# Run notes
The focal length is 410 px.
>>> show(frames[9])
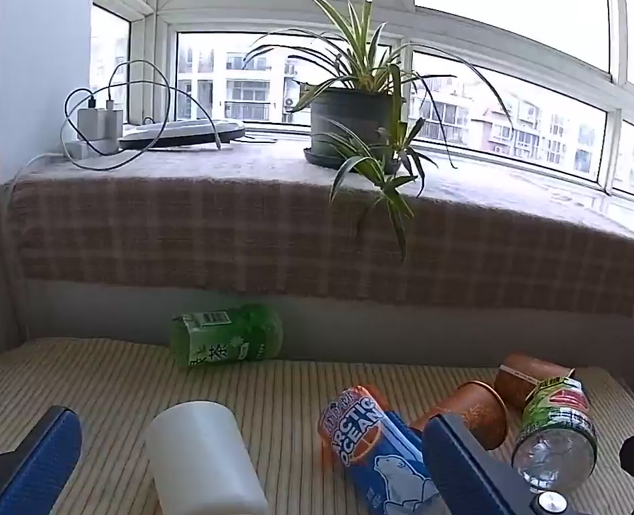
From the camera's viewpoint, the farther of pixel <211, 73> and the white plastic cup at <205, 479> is pixel <211, 73>.
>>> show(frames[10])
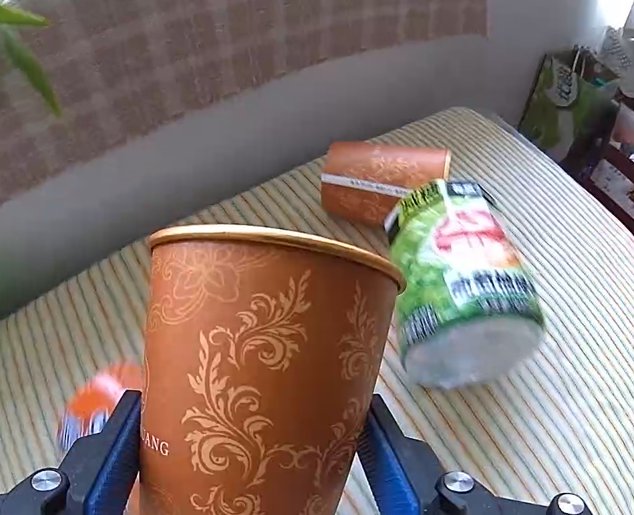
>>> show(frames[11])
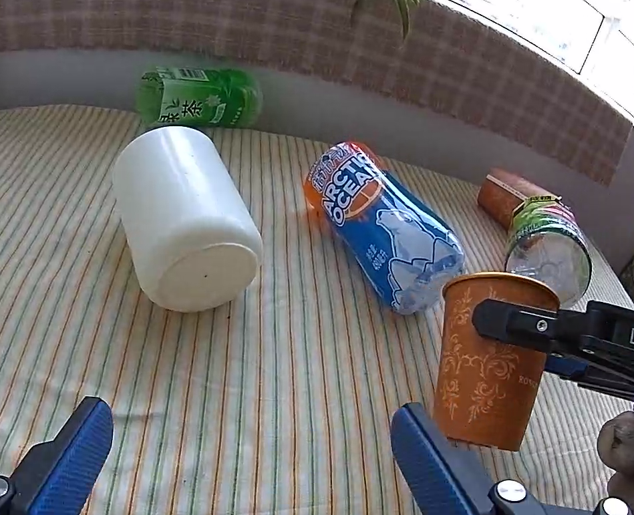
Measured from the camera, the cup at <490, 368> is 7.3 inches away.
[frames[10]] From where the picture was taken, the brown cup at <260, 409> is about 3.0 inches away.
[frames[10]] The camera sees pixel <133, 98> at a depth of 9.8 inches.
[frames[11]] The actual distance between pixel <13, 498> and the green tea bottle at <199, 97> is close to 14.5 inches.
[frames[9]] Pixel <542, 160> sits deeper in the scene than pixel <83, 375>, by 35.1 inches.
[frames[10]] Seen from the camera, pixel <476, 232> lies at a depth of 8.4 inches.
